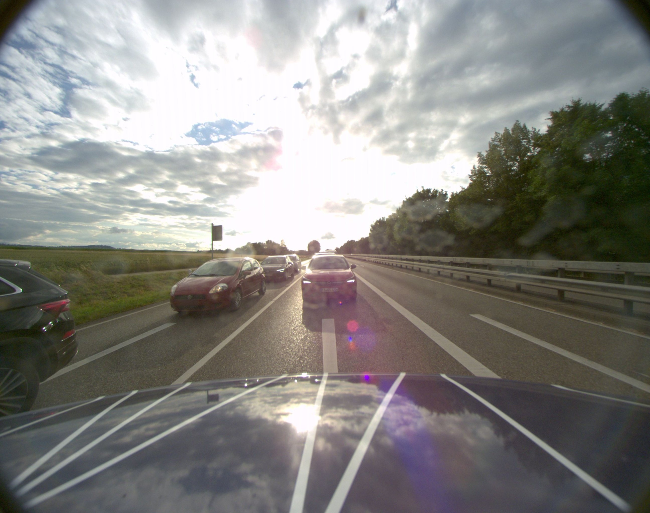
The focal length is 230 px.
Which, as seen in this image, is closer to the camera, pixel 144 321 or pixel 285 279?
pixel 144 321

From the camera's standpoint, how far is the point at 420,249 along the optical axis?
46975 millimetres

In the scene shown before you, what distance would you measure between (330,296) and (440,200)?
4024 centimetres

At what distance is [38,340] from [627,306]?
8714 millimetres

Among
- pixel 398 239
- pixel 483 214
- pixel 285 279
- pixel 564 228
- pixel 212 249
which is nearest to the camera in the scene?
pixel 285 279

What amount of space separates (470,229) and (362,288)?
76.0ft

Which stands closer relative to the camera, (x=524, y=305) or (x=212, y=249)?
(x=524, y=305)

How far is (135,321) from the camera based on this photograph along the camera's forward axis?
6.07 meters

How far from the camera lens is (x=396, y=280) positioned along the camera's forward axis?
42.6ft

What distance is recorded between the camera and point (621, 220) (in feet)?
45.4

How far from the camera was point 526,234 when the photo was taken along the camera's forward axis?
18.9 meters

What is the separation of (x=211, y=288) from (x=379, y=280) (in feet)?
31.1

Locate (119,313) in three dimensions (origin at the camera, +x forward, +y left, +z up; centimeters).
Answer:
(675, 611, -161)

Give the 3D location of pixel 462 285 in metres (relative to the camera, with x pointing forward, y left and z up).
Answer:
(9.93, -5.91, -1.16)

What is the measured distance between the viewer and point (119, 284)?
37.0ft

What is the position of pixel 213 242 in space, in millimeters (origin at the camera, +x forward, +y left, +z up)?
(15054, 7470, 1102)

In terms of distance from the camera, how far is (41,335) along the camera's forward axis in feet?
7.59

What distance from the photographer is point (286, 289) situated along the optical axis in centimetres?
1065

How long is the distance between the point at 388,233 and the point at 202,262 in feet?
145

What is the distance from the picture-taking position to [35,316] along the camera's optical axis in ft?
7.67

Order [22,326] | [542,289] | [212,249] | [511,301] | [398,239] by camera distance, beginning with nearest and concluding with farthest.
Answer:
[22,326] < [542,289] < [511,301] < [212,249] < [398,239]

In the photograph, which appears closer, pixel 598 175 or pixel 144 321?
pixel 144 321

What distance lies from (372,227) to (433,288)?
225 ft
